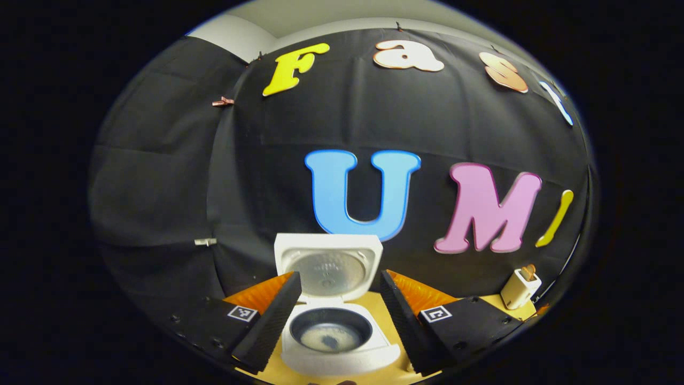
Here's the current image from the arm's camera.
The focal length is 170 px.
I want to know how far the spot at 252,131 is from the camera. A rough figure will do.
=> 57 cm
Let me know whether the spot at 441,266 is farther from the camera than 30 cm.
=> yep
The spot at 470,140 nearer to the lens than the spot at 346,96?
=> yep
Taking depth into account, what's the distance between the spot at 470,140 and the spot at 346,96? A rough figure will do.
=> 39 cm
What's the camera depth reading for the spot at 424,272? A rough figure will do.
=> 49 cm
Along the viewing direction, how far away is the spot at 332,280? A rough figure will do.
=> 38 cm
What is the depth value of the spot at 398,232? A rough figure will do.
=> 48 cm
